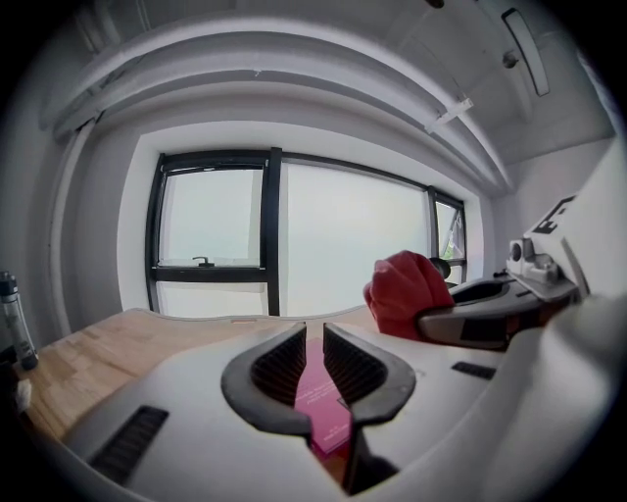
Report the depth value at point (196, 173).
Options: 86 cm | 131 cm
86 cm
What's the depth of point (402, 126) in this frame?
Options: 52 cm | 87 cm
87 cm
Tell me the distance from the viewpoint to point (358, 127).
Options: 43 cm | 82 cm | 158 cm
82 cm
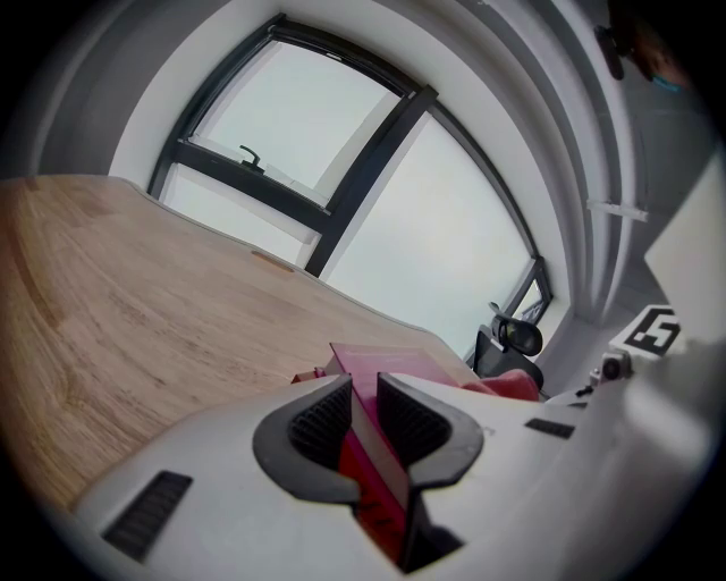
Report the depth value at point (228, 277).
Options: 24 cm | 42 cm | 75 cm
24 cm
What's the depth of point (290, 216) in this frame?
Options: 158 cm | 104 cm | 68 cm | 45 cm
68 cm
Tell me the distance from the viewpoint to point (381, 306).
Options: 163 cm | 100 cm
100 cm
